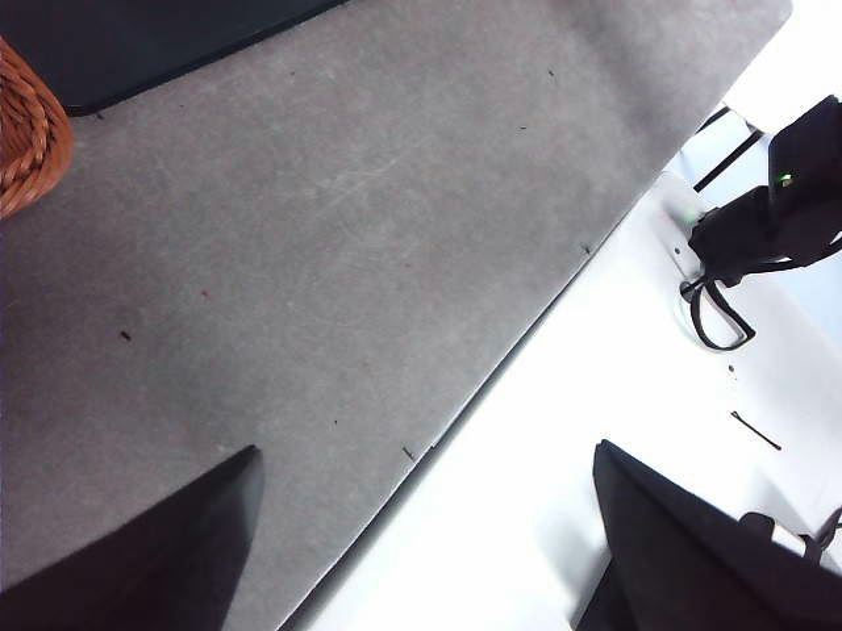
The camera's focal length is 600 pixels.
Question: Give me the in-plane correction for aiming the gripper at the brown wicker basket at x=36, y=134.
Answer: left: 159 mm, then up: 55 mm

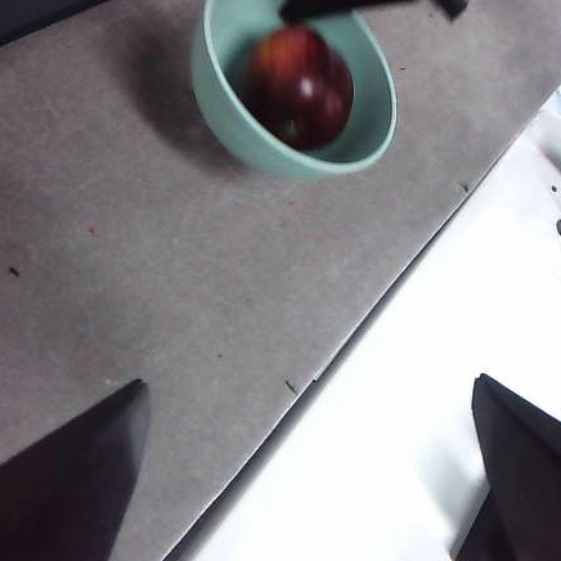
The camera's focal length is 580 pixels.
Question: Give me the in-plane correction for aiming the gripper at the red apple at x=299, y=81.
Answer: left: 9 mm, then up: 47 mm

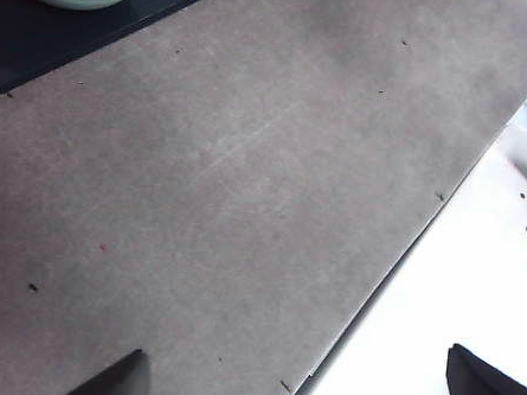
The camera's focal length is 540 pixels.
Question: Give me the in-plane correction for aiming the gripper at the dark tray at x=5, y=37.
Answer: left: 184 mm, then up: 67 mm

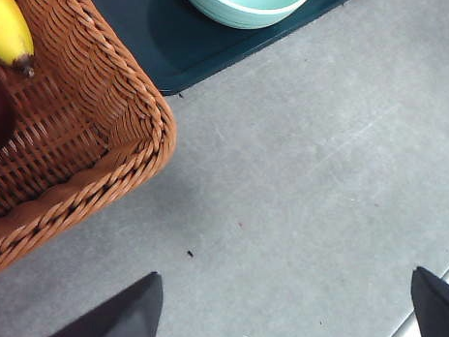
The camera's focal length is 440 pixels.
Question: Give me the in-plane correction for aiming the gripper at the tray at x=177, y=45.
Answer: left: 89 mm, then up: 47 mm

